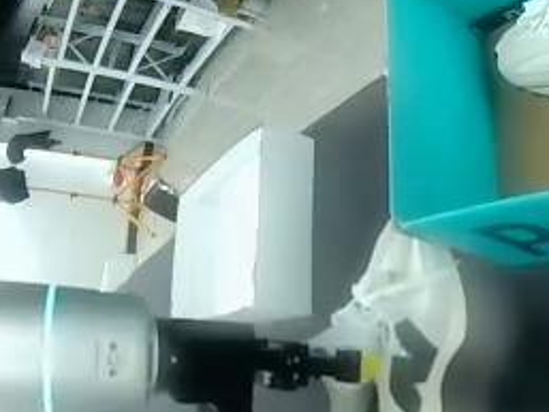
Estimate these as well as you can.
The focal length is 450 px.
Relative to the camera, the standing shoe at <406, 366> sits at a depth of 405 mm.
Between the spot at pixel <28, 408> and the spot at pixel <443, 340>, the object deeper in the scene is the spot at pixel <443, 340>.
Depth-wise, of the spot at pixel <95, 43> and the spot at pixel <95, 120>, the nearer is the spot at pixel <95, 43>.
